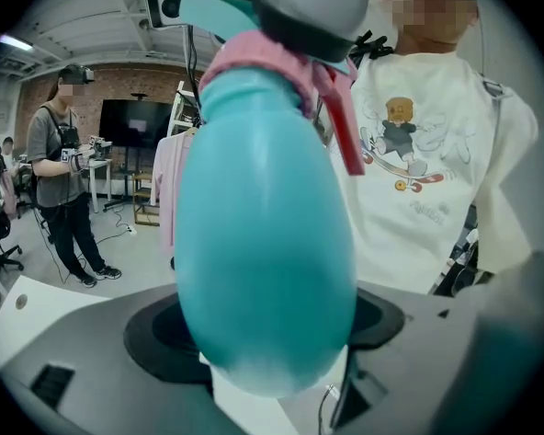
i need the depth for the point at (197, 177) 2.1 in.
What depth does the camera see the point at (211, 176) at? 2.0 in.
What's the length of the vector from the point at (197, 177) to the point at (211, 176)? 0.3 in.
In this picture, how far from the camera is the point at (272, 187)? 2.0 in.
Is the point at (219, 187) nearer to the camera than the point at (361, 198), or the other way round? The point at (219, 187).
